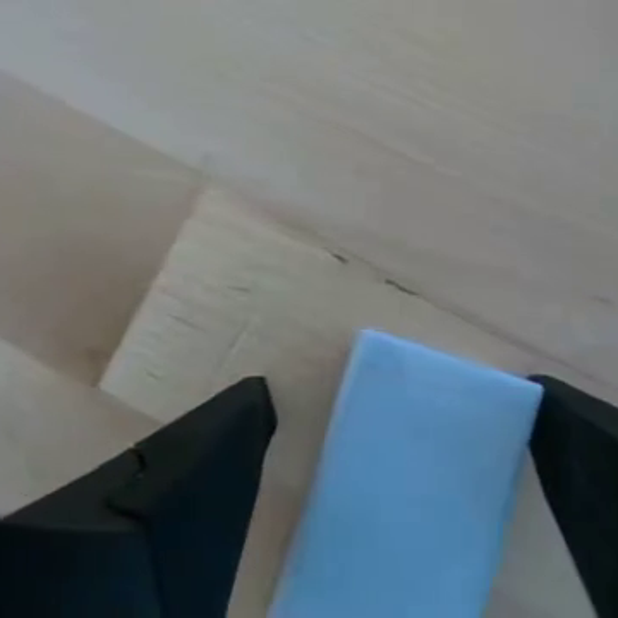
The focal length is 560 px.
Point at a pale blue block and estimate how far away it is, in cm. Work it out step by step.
Pixel: (402, 490)
Edges: (316, 471), (504, 532)
Size in the image = sqrt((504 - 316)^2 + (532 - 471)^2) = 198 px
True size ≈ 3.3 cm
Depth = focal length * true size / size in the image = 560 * 3.3 / 198 = 9.3 cm
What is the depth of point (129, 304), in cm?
10.6
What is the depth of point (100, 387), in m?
0.105
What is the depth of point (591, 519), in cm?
8.3
